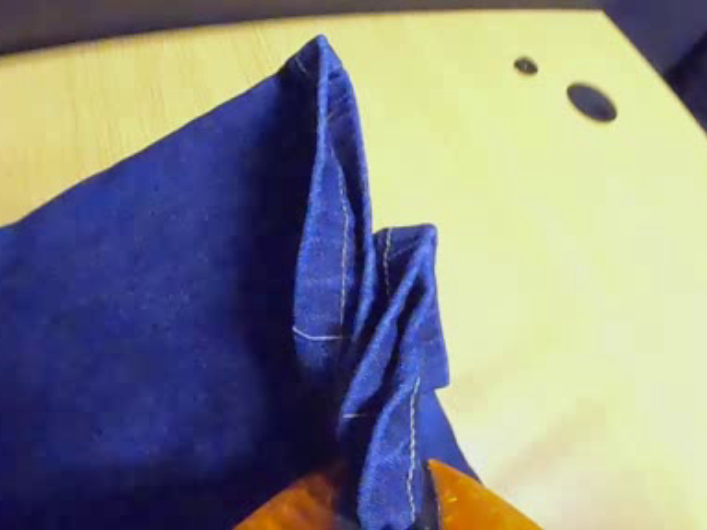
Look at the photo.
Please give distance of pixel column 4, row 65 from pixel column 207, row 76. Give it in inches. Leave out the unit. 6.1
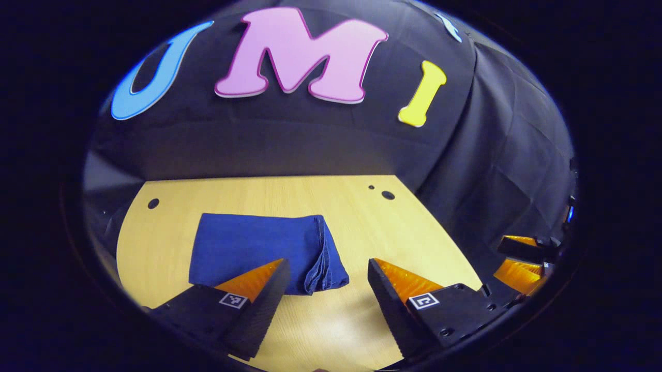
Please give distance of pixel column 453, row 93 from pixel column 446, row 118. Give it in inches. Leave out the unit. 4.3
